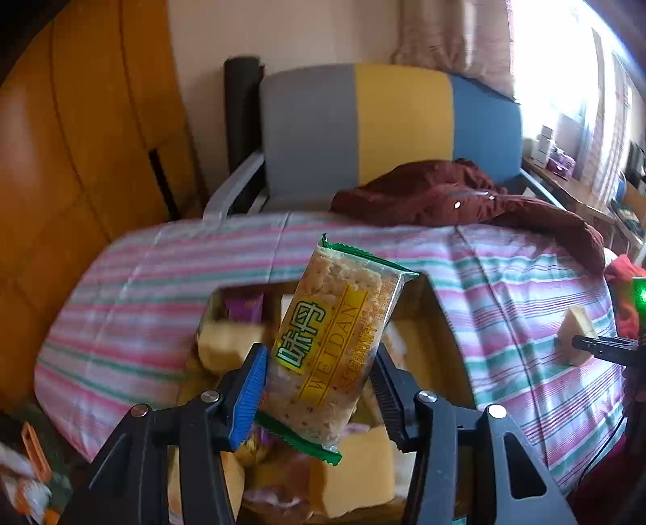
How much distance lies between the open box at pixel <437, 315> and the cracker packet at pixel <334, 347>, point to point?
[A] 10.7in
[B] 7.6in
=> B
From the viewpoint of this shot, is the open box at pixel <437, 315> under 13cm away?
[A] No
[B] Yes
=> A
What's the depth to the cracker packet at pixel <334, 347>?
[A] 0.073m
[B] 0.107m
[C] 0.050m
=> B
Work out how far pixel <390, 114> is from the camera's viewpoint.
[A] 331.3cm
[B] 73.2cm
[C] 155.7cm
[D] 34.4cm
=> B
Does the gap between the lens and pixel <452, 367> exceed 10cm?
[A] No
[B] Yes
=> B
